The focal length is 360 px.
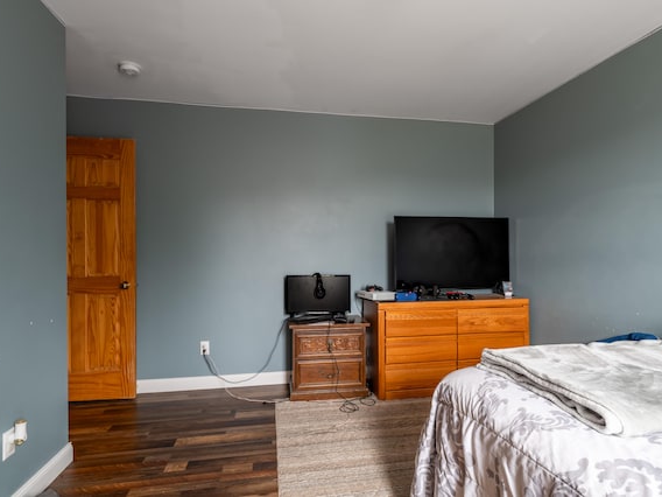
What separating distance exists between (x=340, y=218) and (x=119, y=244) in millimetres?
1837

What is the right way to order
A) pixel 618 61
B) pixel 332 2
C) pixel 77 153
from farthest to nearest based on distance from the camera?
pixel 77 153 → pixel 618 61 → pixel 332 2

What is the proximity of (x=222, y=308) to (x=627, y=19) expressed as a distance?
3363 mm

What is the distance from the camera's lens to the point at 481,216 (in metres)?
3.62

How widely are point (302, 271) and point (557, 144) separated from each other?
7.61 ft

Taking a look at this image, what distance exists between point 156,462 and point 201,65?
2.48 m

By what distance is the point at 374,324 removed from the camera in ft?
9.57

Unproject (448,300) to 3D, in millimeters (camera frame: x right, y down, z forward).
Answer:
(977, 431, 2990)

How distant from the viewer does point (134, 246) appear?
2.90 meters

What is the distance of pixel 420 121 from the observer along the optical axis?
138 inches

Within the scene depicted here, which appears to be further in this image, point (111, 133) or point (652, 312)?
point (111, 133)

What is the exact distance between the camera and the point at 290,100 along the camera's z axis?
3.08 m

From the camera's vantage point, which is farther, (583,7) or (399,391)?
(399,391)

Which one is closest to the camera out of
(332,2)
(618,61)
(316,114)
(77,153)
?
(332,2)

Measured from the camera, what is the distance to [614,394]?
33.5 inches

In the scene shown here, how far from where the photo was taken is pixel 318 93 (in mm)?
2936

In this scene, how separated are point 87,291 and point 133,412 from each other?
982mm

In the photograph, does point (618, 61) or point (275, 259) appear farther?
point (275, 259)

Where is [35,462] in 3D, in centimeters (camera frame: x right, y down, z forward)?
(-141, 102, 175)

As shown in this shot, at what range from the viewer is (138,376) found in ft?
9.95

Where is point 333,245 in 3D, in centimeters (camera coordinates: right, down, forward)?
(3, -3, 334)

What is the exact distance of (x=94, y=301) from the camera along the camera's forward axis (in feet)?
9.31

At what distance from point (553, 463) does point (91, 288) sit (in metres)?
3.11
